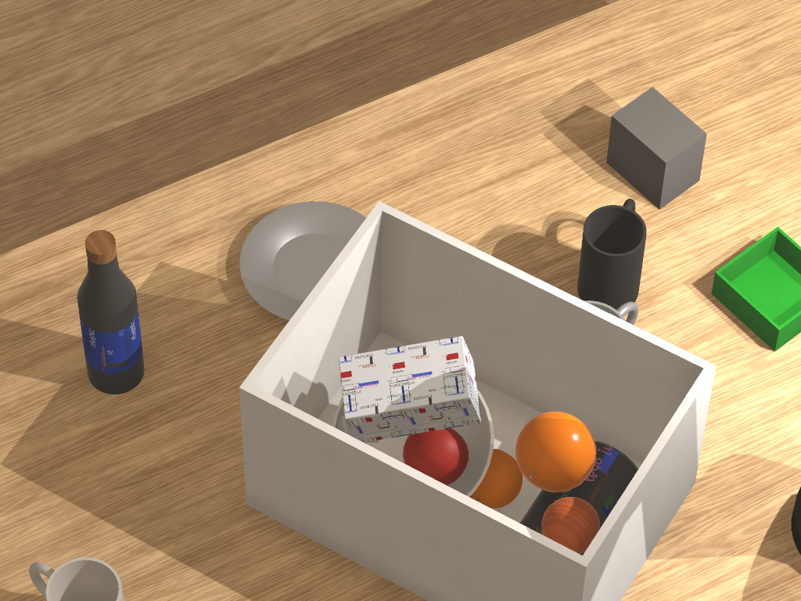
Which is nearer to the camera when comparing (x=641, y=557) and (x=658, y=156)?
(x=641, y=557)

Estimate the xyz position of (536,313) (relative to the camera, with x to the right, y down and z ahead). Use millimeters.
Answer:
(135, 13, 2974)

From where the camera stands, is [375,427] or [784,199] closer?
[375,427]

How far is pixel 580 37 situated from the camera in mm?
3401

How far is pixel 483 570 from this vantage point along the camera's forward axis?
2875 millimetres

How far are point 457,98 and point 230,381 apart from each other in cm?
45.1

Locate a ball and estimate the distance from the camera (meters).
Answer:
(571, 523), 2.875 meters

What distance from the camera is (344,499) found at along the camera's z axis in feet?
9.583

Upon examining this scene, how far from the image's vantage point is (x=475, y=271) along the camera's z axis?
9.763ft

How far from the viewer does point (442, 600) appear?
296.9cm

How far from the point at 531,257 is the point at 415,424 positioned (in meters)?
0.365

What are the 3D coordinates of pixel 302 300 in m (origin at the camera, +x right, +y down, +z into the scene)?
(-0.105, 0.000, 3.186)

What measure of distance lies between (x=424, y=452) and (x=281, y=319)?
0.951 ft

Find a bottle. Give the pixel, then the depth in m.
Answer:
(109, 319), 3.007 m

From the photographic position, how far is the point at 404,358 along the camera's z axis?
2909 millimetres

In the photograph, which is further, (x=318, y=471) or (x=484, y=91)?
(x=484, y=91)

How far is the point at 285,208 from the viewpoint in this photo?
324.0cm

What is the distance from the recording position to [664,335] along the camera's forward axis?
10.403ft

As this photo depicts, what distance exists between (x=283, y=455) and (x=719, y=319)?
0.540 metres
